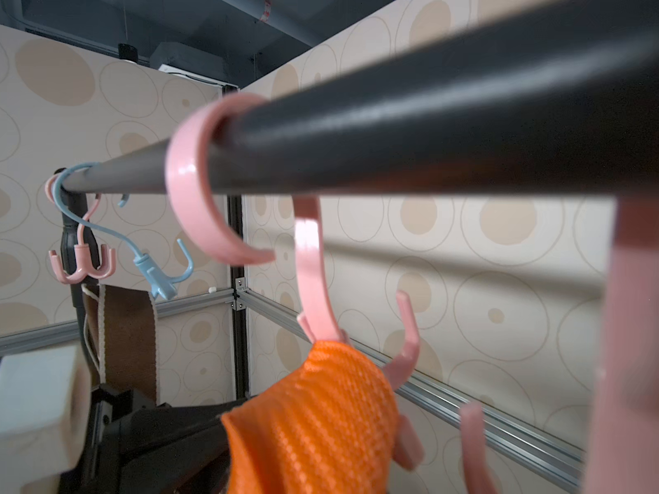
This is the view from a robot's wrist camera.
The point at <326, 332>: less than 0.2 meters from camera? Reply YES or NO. YES
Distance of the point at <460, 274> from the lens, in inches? 14.1 inches
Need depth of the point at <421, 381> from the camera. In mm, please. 403 millimeters
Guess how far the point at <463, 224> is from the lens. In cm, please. 34.8 centimeters
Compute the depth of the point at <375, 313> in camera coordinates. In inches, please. 18.6 inches
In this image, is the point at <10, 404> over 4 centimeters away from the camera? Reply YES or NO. YES
